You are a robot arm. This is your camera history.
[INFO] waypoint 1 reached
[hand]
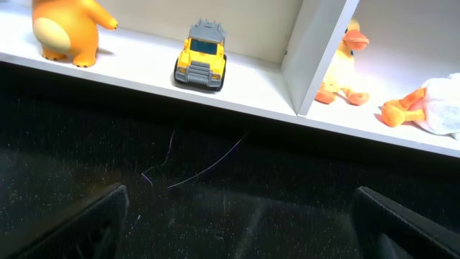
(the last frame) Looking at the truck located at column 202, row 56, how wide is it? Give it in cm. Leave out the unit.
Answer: 5.3
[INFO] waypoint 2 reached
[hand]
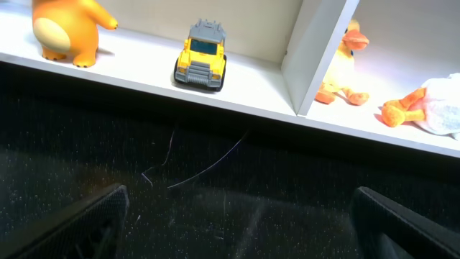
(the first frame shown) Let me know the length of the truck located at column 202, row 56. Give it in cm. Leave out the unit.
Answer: 7.9
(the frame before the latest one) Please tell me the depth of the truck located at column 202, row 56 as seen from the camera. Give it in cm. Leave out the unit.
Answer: 27.5
